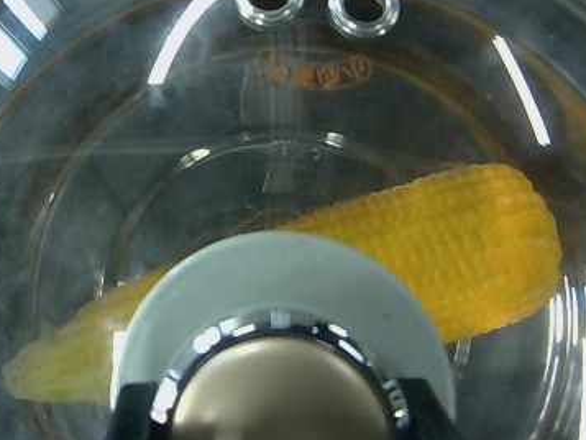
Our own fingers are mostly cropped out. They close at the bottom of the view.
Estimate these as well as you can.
1. How far are the pincers' tips from the corn near <465, 233>? A rough figure will do. Don't use digits.
ninety-one millimetres
2. In the direction the gripper is pointing, how far off is the pot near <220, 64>? A rough figure will do. Don't use digits.
seventy-one millimetres
3. lateral delta fingertips to the pot
A rough figure will do. Don't use digits.
eleven millimetres left
4. vertical offset, wrist-cam image, gripper line to the pot
A rough figure will do. Don't use digits.
seventy-six millimetres up
